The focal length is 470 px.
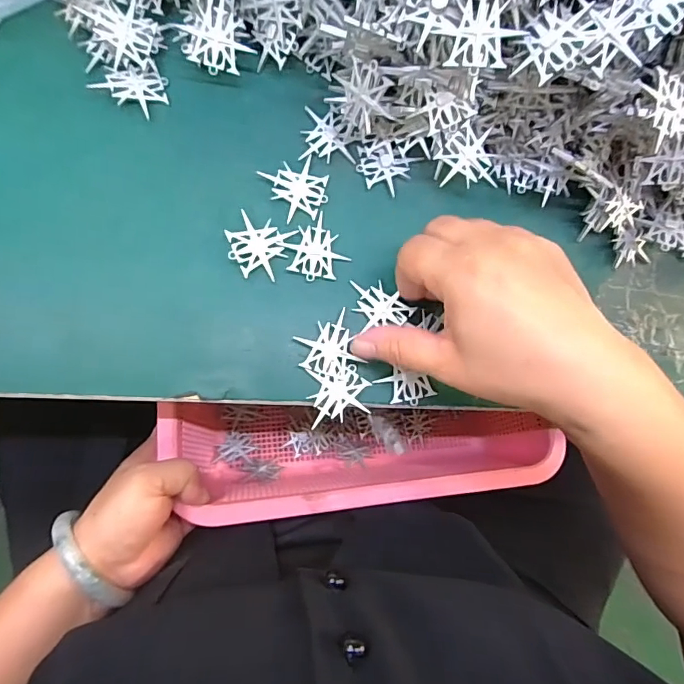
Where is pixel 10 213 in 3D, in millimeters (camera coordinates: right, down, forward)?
(-181, -70, 255)

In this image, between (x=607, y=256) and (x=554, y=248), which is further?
(x=607, y=256)

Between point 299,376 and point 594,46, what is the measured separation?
214mm

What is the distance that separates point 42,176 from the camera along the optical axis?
0.261 metres

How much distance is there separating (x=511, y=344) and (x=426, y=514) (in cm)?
18.7

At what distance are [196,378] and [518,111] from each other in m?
0.232

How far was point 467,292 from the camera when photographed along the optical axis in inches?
8.01

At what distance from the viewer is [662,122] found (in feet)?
0.748

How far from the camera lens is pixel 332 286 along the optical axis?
27.0cm

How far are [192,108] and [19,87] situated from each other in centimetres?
9.5

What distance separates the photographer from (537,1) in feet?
0.733

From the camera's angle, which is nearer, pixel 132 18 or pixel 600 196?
pixel 132 18

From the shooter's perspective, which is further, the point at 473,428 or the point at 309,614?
the point at 473,428

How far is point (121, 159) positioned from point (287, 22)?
0.395 feet

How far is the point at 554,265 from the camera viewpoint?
0.716 ft

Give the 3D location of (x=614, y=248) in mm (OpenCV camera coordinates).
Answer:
(172, -59, 295)

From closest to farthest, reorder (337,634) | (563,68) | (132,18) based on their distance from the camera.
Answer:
(337,634) → (563,68) → (132,18)

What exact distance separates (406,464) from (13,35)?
38.7cm

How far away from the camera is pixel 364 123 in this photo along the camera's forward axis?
0.248m

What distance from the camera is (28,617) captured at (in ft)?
0.824

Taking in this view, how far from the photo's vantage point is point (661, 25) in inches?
8.35

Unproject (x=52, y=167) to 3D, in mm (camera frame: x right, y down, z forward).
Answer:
(-163, -99, 264)

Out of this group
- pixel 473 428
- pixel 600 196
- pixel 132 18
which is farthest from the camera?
pixel 473 428
